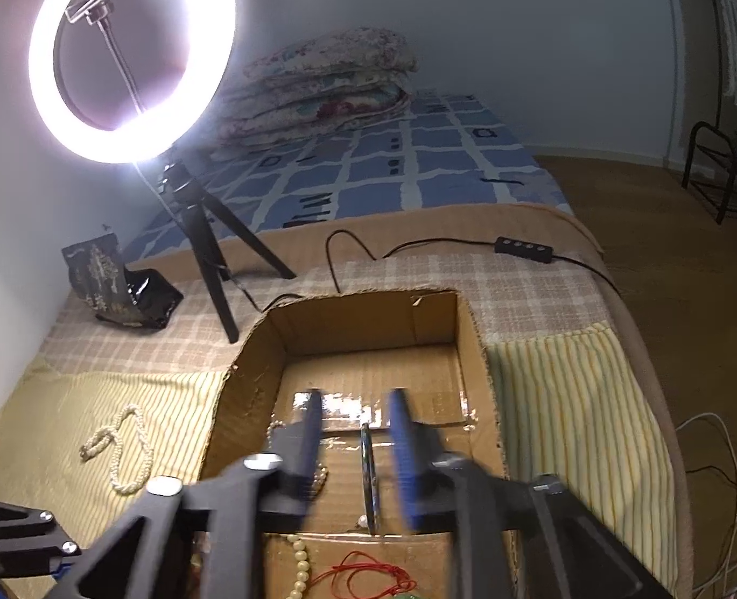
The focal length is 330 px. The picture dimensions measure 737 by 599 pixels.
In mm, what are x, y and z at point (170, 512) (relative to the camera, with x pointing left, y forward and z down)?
(43, 51, 46)

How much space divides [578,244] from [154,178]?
1.615 feet

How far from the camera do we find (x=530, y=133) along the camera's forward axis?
127.2 cm

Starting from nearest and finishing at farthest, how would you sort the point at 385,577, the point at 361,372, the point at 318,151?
the point at 385,577
the point at 361,372
the point at 318,151

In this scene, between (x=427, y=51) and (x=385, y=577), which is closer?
(x=385, y=577)

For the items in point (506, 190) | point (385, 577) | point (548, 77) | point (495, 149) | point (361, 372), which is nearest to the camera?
point (385, 577)

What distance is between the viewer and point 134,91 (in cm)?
20.1

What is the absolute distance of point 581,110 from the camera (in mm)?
1121

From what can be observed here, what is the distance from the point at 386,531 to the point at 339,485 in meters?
0.05

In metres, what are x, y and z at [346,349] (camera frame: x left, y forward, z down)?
(0.019, 0.286, 0.043)

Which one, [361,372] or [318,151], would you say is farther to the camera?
[318,151]

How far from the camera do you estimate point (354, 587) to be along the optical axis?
0.15 metres

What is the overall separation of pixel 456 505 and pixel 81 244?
54.1 centimetres

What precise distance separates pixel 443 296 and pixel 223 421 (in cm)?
18.3

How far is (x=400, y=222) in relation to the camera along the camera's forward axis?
1.453ft

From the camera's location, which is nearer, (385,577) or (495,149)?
(385,577)

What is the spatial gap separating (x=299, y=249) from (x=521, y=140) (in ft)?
4.48

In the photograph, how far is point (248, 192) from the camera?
0.69m

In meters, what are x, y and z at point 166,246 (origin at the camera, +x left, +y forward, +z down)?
(0.430, 0.609, -0.119)

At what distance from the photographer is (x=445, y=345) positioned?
0.891ft

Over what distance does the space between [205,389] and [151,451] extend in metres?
0.09

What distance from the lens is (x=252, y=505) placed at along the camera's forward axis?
5.8 cm

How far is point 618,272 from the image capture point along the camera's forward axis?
741mm
